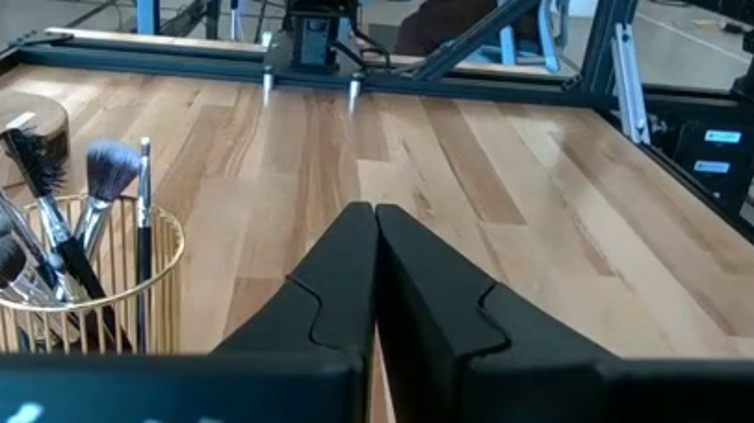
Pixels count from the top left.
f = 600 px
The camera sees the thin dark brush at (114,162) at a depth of 0.250 m.
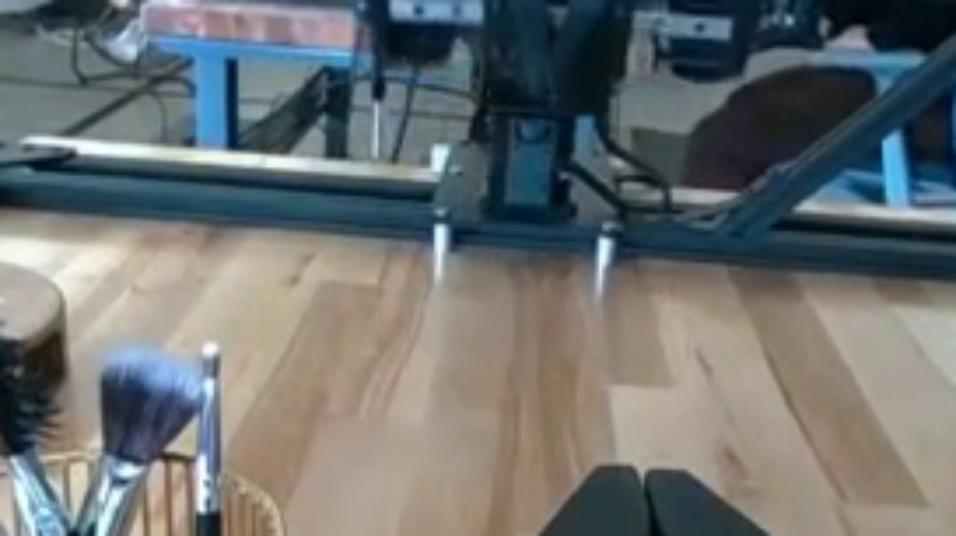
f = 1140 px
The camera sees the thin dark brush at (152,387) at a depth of 0.250 m.
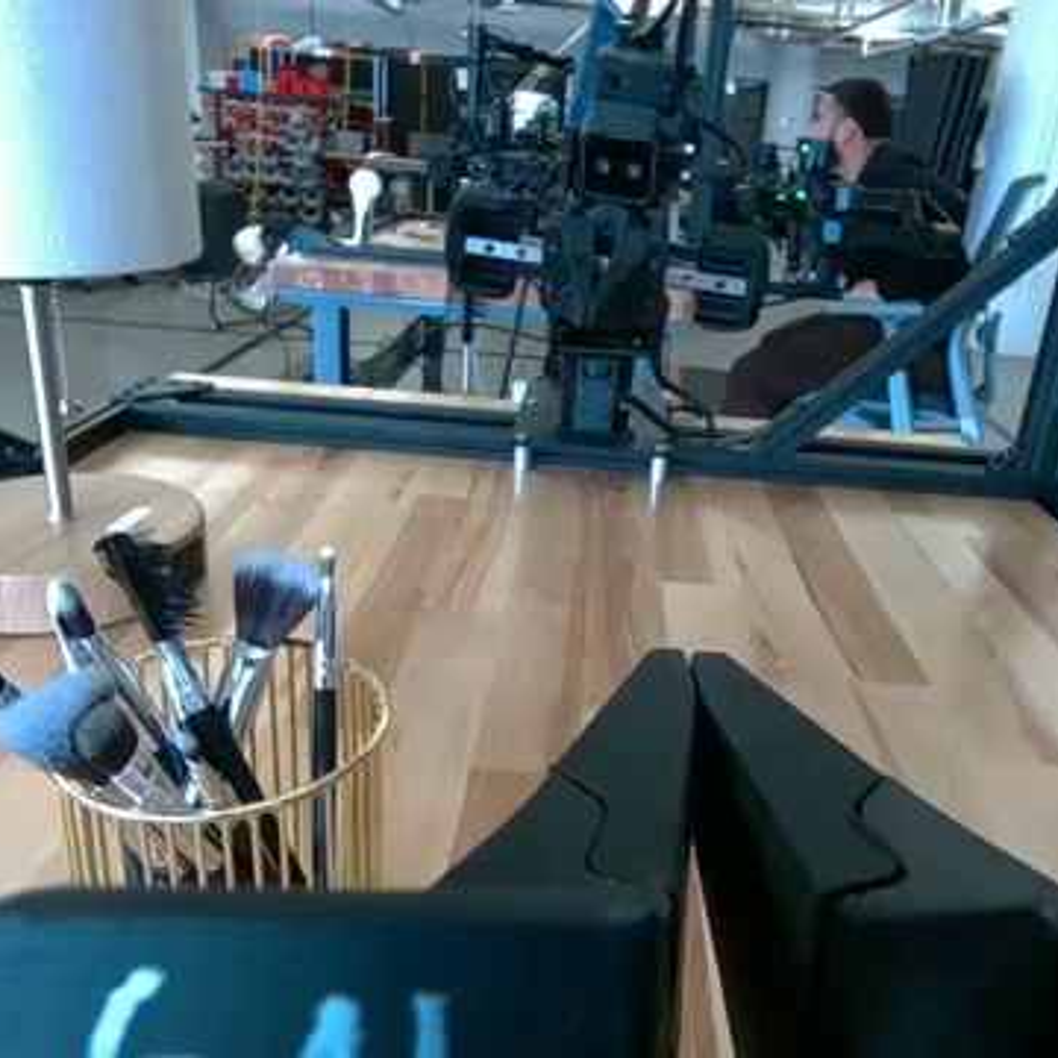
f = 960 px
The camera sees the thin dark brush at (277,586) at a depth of 0.249 m.
